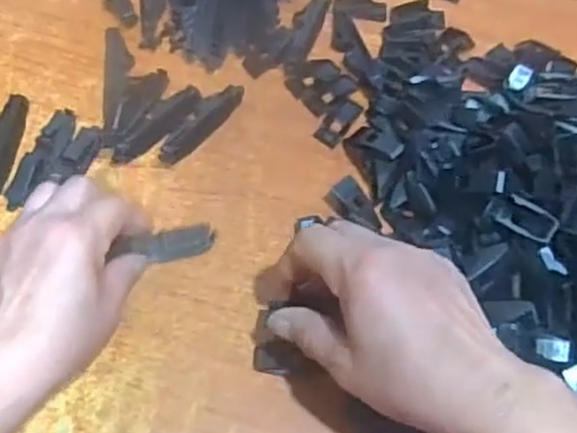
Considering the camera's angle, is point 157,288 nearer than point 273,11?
Yes

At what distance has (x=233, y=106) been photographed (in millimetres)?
498

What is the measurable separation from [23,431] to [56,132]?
7.78 inches

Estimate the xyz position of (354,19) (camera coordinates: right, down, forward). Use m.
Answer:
(0.050, -0.155, 0.549)

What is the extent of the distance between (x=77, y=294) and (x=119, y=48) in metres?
0.229

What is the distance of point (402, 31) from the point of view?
551 mm

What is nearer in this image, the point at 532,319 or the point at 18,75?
the point at 532,319

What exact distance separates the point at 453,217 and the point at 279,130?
5.24 inches

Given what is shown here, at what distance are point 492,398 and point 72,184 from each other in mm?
249

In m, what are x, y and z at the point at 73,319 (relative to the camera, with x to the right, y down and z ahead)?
(-0.111, 0.053, 0.346)

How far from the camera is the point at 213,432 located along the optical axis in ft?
1.302

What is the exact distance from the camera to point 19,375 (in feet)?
1.062

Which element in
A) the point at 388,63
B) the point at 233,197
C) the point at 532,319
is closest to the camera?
the point at 532,319

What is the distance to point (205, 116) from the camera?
1.597 ft

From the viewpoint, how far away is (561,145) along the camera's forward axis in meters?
0.475

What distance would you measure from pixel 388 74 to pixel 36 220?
282 millimetres

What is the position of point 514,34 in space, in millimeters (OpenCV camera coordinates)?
(173, -143, 566)

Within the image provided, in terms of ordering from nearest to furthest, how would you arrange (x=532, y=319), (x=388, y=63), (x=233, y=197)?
(x=532, y=319)
(x=233, y=197)
(x=388, y=63)

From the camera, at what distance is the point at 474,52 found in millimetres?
550

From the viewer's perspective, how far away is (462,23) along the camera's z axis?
1.861 ft

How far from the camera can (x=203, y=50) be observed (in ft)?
1.689

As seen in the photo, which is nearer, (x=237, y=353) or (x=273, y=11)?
(x=237, y=353)

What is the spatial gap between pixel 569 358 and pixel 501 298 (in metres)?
0.048
